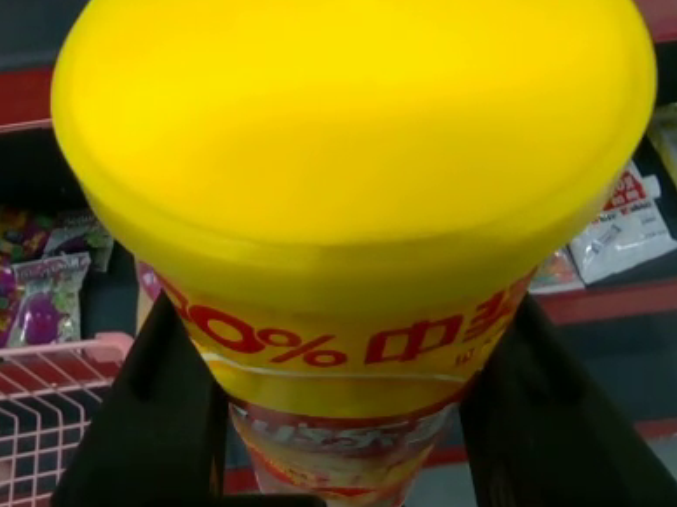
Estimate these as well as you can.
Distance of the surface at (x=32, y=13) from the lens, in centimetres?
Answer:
Around 43.0 cm.
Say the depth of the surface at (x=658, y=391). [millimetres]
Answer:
Somewhere near 1080 mm.
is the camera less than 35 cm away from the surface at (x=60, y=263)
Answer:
No
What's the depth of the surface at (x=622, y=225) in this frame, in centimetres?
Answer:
Close to 76.0 cm.
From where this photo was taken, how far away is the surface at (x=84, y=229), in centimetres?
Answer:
81.6 cm from the camera.
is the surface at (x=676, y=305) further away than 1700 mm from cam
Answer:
No
